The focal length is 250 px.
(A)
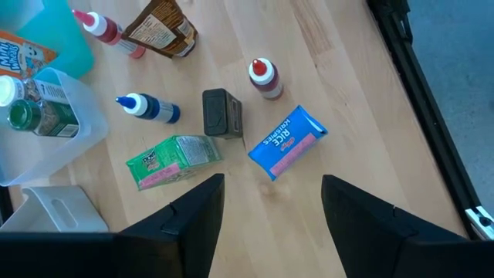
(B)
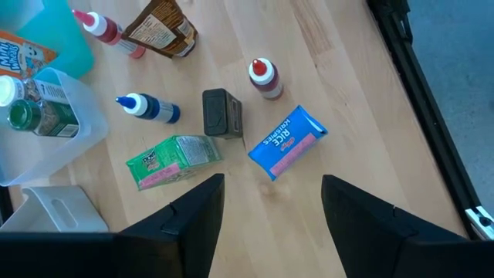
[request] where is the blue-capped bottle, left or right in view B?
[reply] left
